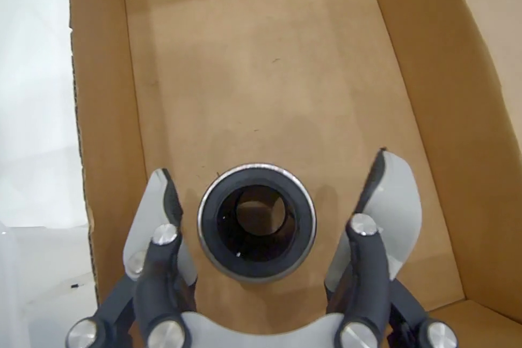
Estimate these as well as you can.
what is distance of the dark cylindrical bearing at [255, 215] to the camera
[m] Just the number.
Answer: 0.176
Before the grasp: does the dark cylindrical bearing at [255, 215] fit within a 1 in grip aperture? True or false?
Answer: false
